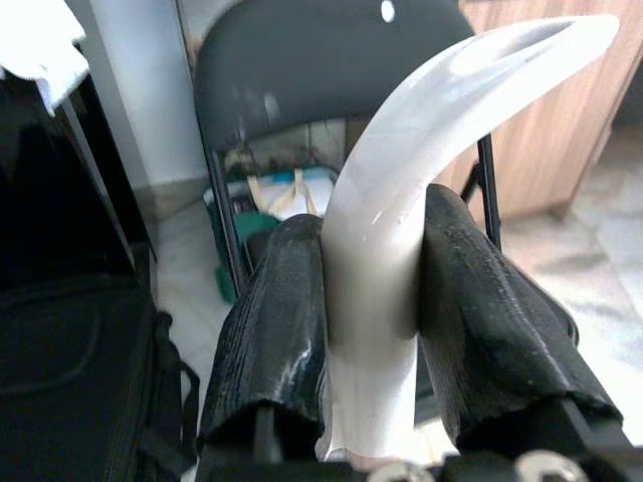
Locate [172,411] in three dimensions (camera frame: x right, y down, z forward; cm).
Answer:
(-28.2, 33.2, 76.7)

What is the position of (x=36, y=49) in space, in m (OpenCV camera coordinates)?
(-0.350, -0.226, 0.503)

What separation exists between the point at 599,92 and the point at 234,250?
3.260ft

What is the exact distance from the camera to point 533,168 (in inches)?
43.52

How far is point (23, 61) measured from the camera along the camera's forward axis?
1.626 feet

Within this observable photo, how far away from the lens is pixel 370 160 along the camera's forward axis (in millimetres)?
66

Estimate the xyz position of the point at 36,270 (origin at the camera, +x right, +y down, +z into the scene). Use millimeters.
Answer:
(-595, 75, 851)

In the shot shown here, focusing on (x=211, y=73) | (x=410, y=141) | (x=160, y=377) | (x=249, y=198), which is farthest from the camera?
(x=249, y=198)

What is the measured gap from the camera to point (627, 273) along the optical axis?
113.4 cm

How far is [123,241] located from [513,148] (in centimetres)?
95.0

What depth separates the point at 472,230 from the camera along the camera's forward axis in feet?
0.24

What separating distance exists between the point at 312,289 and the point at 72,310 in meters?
0.90

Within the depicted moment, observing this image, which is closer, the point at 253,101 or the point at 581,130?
the point at 253,101

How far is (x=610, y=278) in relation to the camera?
3.668 feet

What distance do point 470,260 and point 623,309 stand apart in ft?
4.05

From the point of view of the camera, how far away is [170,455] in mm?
699

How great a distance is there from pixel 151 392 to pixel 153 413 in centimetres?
3.5

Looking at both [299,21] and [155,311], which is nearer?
[299,21]

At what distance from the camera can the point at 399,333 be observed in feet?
0.27

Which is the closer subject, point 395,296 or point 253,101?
point 395,296

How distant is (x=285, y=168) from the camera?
1126 millimetres

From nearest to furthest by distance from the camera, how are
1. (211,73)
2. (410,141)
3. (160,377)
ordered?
1. (410,141)
2. (211,73)
3. (160,377)

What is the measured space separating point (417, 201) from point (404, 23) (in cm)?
55.2
